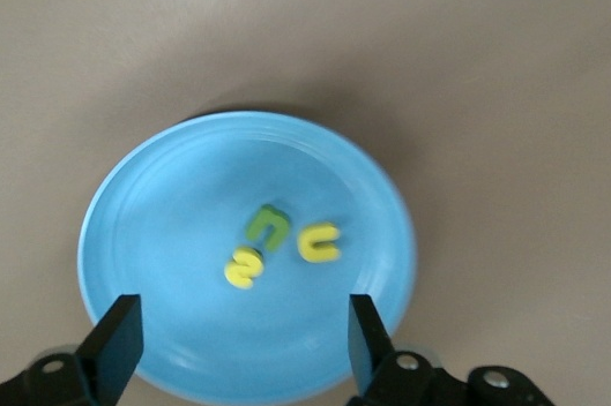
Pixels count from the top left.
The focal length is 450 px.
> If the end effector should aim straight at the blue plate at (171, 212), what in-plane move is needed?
Left by 53 millimetres, up by 9 millimetres.
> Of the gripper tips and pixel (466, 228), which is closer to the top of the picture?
Pixel (466, 228).
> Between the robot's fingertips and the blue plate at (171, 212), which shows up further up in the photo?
The blue plate at (171, 212).
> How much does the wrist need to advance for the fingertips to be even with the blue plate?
111 millimetres.
